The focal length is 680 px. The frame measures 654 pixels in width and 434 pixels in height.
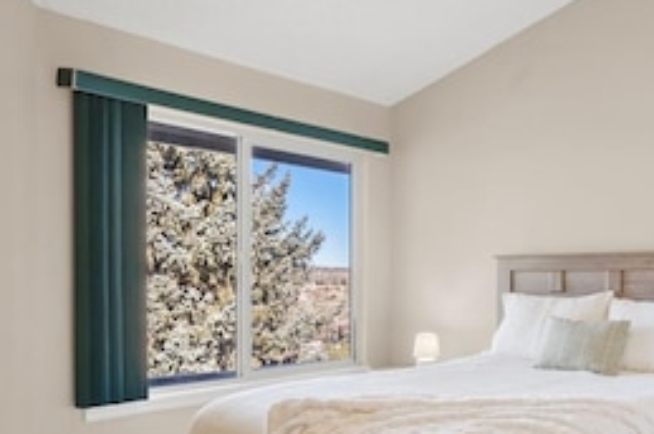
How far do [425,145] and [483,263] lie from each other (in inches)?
39.4

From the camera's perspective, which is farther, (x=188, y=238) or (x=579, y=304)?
(x=188, y=238)

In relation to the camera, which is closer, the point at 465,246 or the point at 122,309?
the point at 122,309

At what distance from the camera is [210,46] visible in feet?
13.6

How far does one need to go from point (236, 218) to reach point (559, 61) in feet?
7.21

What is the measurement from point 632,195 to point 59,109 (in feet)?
9.77

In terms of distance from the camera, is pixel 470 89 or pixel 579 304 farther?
pixel 470 89

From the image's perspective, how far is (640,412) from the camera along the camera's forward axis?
2.11 meters

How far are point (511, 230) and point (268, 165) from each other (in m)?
1.61

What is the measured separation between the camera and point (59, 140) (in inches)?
146

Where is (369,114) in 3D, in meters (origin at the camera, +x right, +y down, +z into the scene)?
(0.36, -0.72, 5.05)

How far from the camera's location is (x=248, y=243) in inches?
172

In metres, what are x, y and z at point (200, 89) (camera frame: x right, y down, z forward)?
(-0.65, -0.69, 4.18)

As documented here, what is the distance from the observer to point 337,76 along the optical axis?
4658mm

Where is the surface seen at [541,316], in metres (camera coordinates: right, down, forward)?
(1.22, 0.56, 3.65)

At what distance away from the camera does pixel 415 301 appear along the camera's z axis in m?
4.87

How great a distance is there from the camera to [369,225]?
5013mm

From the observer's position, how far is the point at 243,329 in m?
4.30

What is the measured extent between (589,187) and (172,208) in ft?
7.89

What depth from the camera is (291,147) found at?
15.3 ft

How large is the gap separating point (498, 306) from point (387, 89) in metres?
1.74
